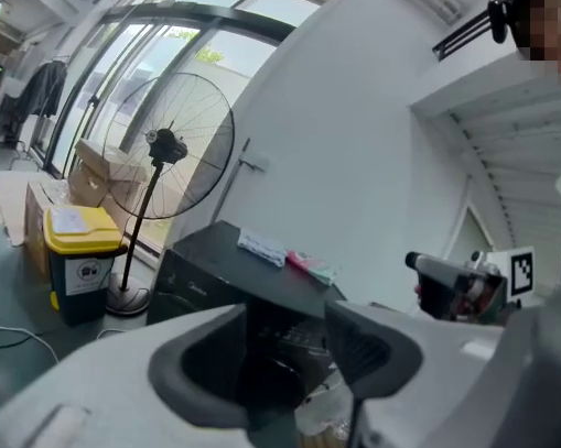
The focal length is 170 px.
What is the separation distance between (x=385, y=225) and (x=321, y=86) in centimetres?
114.6

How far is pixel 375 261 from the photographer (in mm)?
1215

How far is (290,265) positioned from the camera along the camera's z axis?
648 millimetres

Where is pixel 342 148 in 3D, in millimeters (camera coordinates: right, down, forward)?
(428, -528, 1056)

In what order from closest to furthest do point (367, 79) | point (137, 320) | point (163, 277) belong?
point (163, 277) < point (137, 320) < point (367, 79)

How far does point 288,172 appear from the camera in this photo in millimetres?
1051

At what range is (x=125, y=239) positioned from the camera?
1269 millimetres

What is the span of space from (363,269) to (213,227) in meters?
1.141

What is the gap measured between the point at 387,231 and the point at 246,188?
1.112 m

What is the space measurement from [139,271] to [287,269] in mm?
1457

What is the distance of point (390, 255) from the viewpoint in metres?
1.224

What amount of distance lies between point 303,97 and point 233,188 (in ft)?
2.630

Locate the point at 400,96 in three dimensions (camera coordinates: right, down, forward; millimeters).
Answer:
(1032, -1097, 1025)

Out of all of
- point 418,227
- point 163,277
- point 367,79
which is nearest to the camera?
point 163,277

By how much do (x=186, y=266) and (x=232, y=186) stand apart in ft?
2.551

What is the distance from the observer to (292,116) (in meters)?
0.996

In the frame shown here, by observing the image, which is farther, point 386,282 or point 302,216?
point 386,282

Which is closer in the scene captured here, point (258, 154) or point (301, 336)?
point (301, 336)

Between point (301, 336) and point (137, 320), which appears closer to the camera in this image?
point (301, 336)

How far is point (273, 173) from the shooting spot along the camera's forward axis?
1044mm

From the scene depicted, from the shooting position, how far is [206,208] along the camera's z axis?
1.015 metres

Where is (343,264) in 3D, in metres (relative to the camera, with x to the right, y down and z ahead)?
(0.472, 0.307, 1.188)

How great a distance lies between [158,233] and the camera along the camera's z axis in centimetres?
140.3
